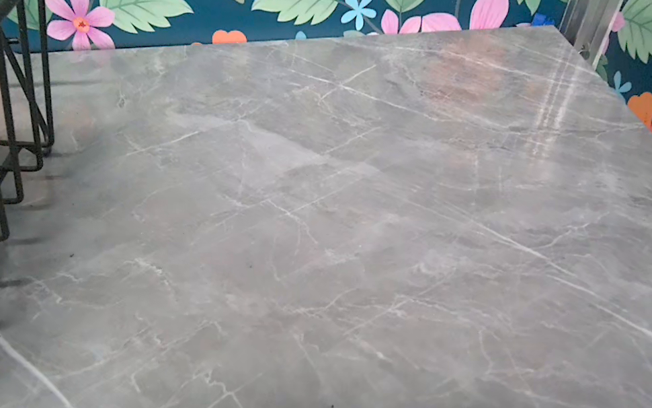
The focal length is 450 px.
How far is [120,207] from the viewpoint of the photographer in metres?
0.266

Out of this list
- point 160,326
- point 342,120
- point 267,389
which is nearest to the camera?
point 267,389

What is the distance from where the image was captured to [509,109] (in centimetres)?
33.6

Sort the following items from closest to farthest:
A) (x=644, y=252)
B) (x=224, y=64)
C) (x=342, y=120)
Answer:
(x=644, y=252) < (x=342, y=120) < (x=224, y=64)

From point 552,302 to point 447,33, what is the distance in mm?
278

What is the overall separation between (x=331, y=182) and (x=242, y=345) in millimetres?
113

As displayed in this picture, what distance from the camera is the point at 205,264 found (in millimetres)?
236

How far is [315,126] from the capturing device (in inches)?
12.70

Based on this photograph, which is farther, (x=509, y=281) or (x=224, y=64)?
(x=224, y=64)

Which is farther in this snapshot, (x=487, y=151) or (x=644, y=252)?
(x=487, y=151)

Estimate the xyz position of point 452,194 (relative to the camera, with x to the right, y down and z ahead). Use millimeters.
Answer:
(76, -4, 272)

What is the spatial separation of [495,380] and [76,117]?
31.7 cm

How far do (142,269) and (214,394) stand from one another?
80 millimetres

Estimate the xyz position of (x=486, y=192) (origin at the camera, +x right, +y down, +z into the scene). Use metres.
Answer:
(0.097, -0.006, 0.274)

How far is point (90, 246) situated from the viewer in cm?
24.4

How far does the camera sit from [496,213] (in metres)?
0.261

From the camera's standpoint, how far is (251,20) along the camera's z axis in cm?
44.1

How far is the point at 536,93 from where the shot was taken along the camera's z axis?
350 millimetres

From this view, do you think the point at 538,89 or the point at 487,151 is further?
the point at 538,89

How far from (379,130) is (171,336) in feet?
0.618

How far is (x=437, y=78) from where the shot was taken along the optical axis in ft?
1.206

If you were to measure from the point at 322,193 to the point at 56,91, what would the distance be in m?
0.235

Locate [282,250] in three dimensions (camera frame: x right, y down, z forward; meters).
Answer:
(-0.022, 0.024, 0.241)
